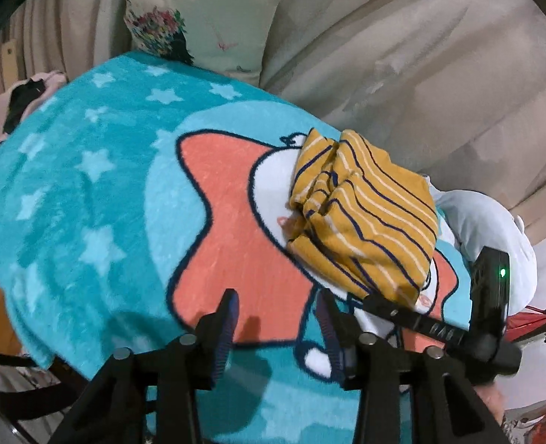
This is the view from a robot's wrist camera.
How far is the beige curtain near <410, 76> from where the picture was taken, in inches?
Approx. 12.0 inches.
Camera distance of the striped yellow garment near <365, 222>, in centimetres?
Approx. 23.2 centimetres.
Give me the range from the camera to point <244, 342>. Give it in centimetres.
Approx. 19.0 centimetres.
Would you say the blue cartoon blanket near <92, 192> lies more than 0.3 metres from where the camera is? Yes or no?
No.
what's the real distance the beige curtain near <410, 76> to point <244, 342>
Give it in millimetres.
Approx. 485 millimetres.
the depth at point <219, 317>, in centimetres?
Approx. 8.9 centimetres.
